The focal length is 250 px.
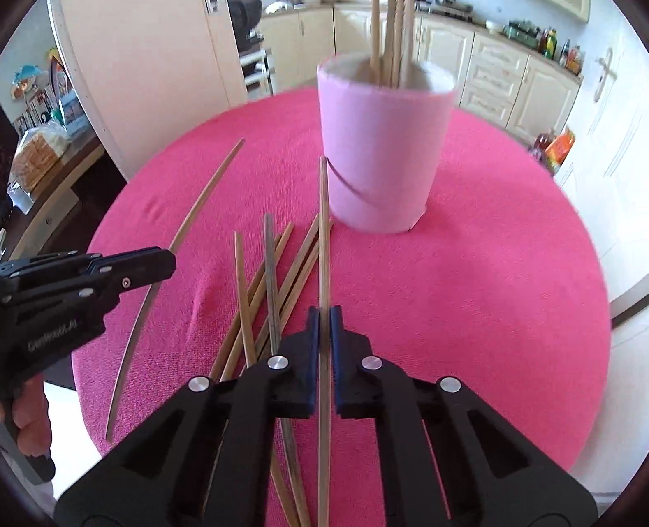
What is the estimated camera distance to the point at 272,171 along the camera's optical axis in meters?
0.24

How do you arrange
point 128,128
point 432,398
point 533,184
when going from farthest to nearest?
point 128,128, point 533,184, point 432,398

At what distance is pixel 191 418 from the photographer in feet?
0.17

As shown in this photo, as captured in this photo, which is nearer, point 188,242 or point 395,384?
point 395,384

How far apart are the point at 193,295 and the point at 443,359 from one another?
183mm

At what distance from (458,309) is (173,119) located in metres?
0.49

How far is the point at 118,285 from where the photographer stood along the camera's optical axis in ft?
0.38

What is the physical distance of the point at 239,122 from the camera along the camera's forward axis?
0.29 metres

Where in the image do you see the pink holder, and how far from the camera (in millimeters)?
[380, 153], 126 millimeters

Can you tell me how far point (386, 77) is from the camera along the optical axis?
13.1 centimetres

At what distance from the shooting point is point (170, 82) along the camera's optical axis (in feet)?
0.93

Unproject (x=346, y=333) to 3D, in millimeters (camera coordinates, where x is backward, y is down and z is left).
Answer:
(-99, 28, -9)

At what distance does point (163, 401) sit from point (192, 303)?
3.22 inches

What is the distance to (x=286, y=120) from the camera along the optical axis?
11.23 inches

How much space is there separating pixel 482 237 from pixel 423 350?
0.10m

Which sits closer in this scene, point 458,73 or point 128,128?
point 128,128

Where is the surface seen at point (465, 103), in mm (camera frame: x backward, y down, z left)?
(-1375, -1167, -1048)

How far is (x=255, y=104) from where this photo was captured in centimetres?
30.7
